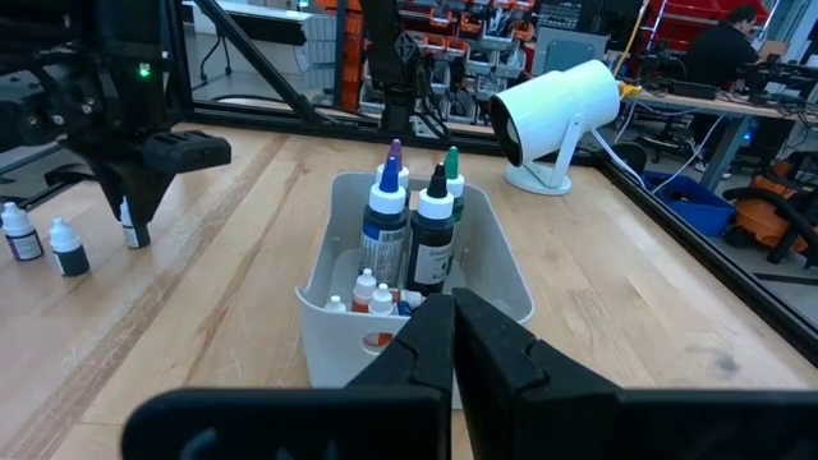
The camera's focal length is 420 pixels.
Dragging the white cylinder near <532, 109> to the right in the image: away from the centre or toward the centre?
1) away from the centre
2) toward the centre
1)
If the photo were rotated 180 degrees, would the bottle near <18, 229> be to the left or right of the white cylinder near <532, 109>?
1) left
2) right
2)
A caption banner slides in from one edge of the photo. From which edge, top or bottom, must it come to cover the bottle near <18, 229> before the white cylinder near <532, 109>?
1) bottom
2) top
1)
